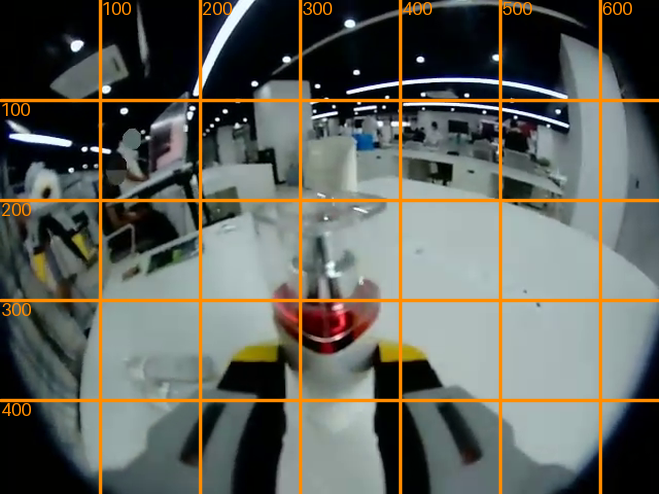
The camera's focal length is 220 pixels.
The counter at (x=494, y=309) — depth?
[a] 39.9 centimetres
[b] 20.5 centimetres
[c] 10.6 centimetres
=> [b] 20.5 centimetres
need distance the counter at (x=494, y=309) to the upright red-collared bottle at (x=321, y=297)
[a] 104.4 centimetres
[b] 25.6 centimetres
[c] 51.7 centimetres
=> [b] 25.6 centimetres
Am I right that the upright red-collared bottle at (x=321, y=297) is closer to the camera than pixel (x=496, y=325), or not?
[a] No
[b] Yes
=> [b] Yes
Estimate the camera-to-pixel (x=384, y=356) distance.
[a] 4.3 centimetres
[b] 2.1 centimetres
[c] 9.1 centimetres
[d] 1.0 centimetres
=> [c] 9.1 centimetres
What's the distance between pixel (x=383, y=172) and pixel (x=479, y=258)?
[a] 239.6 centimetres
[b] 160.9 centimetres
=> [a] 239.6 centimetres
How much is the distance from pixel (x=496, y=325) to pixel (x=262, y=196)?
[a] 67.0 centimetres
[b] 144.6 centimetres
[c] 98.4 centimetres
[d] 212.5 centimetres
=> [d] 212.5 centimetres
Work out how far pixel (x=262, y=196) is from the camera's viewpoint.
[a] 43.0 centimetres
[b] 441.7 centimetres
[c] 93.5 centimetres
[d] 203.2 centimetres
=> [d] 203.2 centimetres
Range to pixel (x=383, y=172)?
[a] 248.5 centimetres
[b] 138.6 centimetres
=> [a] 248.5 centimetres
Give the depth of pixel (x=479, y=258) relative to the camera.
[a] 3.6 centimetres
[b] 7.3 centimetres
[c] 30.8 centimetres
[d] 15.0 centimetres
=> [c] 30.8 centimetres
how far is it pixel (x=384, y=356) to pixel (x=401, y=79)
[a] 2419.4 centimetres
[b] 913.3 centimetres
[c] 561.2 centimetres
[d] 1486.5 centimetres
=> [c] 561.2 centimetres
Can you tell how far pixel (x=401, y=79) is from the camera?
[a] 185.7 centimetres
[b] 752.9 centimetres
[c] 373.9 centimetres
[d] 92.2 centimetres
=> [c] 373.9 centimetres
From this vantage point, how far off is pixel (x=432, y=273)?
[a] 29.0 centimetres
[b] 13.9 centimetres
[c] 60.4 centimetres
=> [a] 29.0 centimetres
